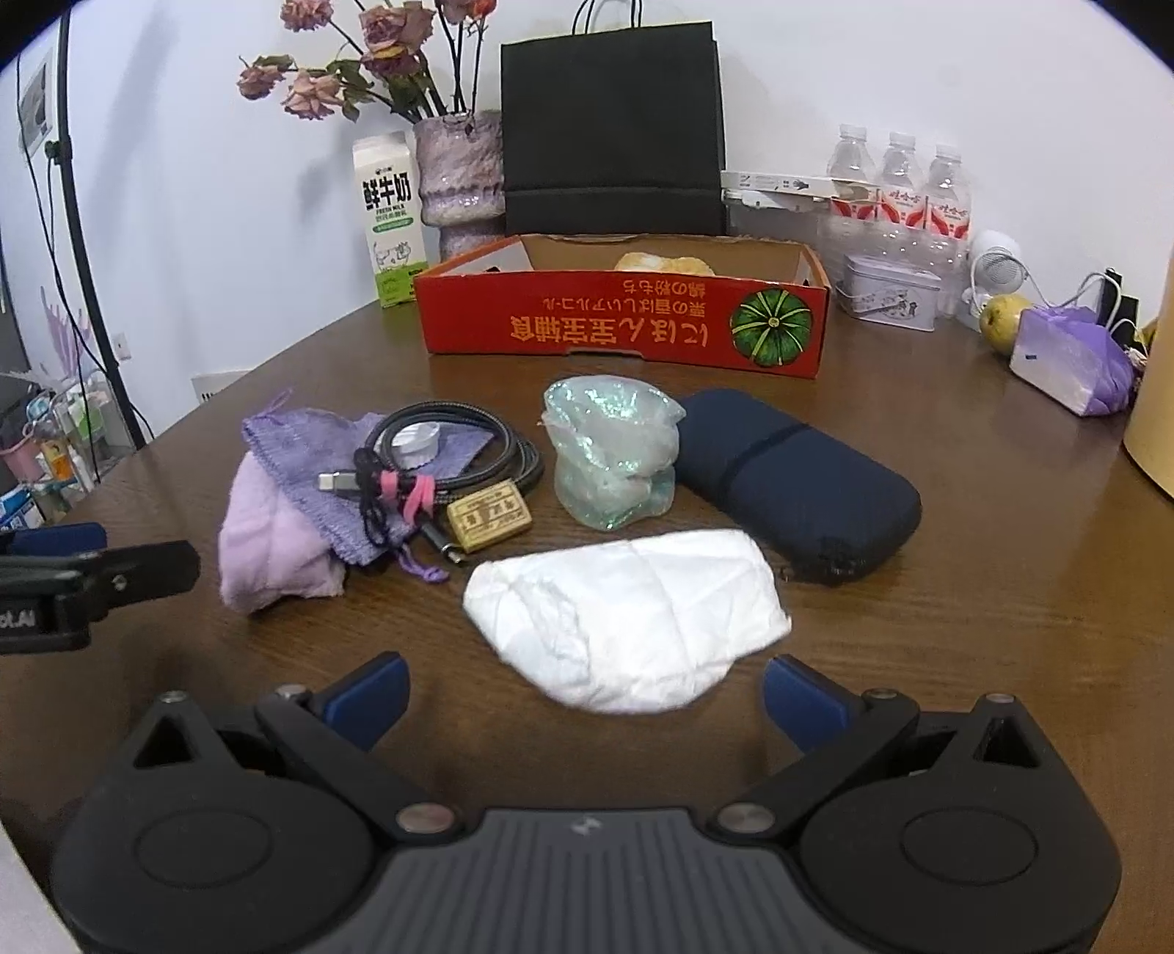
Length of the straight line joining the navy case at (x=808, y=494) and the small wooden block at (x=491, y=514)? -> As the crow flies, the navy case at (x=808, y=494) to the small wooden block at (x=491, y=514) is 13.3 centimetres.
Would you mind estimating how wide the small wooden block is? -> The small wooden block measures 2.4 centimetres across.
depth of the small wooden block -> Seen from the camera, the small wooden block lies at a depth of 22.9 centimetres.
